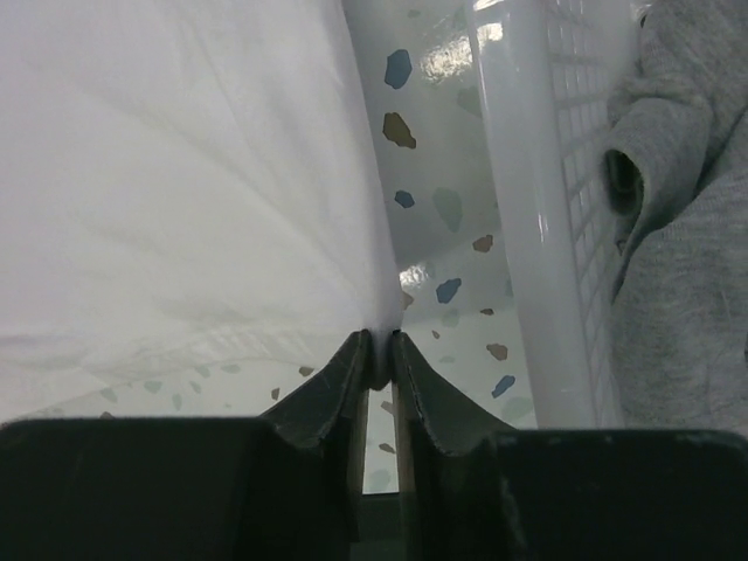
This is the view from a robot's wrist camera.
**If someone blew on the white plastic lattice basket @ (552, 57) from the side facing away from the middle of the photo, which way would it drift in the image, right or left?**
Left

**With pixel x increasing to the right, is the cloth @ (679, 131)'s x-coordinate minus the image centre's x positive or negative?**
Positive

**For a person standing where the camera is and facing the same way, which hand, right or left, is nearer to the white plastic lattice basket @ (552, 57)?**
Right

